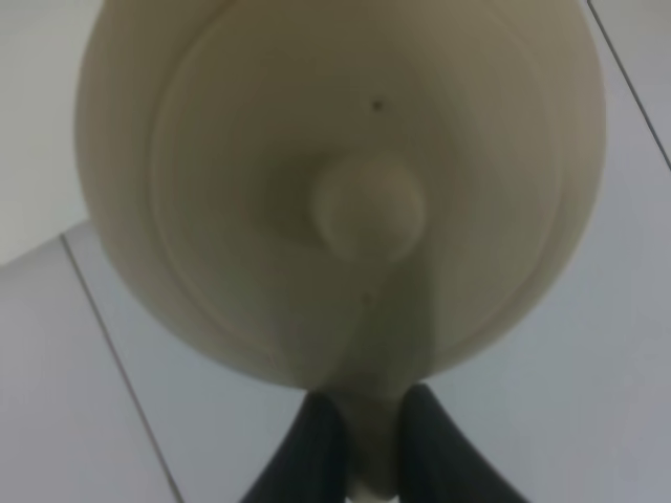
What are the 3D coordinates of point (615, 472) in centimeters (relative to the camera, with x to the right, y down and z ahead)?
(18.7, 14.8, 43.5)

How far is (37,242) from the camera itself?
445mm

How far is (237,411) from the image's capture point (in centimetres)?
44.4

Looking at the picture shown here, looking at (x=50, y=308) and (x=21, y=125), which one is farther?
(x=50, y=308)

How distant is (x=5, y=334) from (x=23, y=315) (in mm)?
18

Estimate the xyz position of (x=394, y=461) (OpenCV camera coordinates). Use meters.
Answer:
(0.010, 0.036, 0.111)

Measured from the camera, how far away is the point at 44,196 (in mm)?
357

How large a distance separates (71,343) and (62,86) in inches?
10.19

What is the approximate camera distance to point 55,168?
1.055 feet

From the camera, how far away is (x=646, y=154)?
1.393ft

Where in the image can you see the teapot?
(336, 189)

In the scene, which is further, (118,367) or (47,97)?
(118,367)

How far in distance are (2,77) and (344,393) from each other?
0.593ft

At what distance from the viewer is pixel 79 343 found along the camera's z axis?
0.451 metres

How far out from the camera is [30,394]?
1.479 ft

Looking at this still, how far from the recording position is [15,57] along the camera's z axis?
210 millimetres

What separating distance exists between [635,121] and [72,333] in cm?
40.9

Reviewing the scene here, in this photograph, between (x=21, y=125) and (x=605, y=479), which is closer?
(x=21, y=125)
